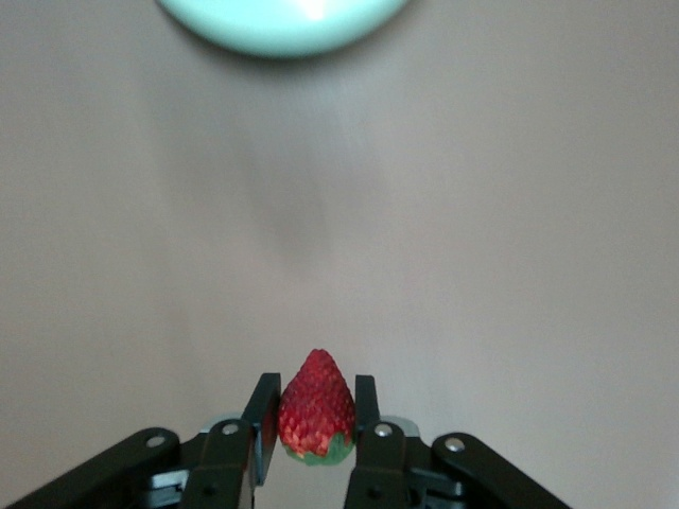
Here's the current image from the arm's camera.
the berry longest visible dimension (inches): 1.7
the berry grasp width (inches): 1.0
